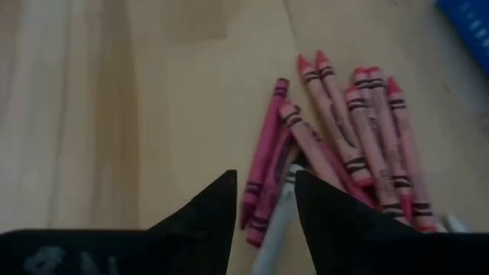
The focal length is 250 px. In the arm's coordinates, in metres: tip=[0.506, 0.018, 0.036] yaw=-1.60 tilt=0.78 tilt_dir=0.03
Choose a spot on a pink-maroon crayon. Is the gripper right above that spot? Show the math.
Pink-maroon crayon: pixel (269, 134)
Going straight down, the gripper lands at: (268, 194)
Gap right in the picture ≈ 0.002 m
Gap up in the picture ≈ 0.033 m
Picture right, in the arm's axes = (cos(yaw), sin(yaw)) = (cos(-1.60), sin(-1.60)) = (-0.029, -1.000)
Picture up, in the arm's axes = (-sin(yaw), cos(yaw)) = (1.000, -0.029)
Move = gap right * picture right + gap up * picture up = 0.002 * (-0.029, -1.000) + 0.033 * (1.000, -0.029) = (0.033, -0.003) m
Target = tip + move = (0.506, 0.018) + (0.033, -0.003) = (0.539, 0.015) m
Length of the move = sqrt(0.033^2 + (-0.003)^2) = 0.033 m
Lined up (within 0.02 m)? 0.033 >= 0.02, so no
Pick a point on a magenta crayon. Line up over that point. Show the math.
Magenta crayon: pixel (260, 218)
Going straight down, the gripper lands at: (268, 194)
Gap right in the picture ≈ -0.005 m
Gap up in the picture ≈ -0.012 m
Picture right, in the arm's axes = (cos(yaw), sin(yaw)) = (cos(-1.60), sin(-1.60)) = (-0.029, -1.000)
Picture up, in the arm's axes = (-sin(yaw), cos(yaw)) = (1.000, -0.029)
Move = gap right * picture right + gap up * picture up = -0.005 * (-0.029, -1.000) + (-0.012) * (1.000, -0.029) = (-0.012, 0.005) m
Target = tip + move = (0.506, 0.018) + (-0.012, 0.005) = (0.494, 0.023) m
Length of the move = sqrt((-0.012)^2 + 0.005^2) = 0.013 m
Lined up before moving (within 0.02 m)? 0.013 < 0.02, so yes
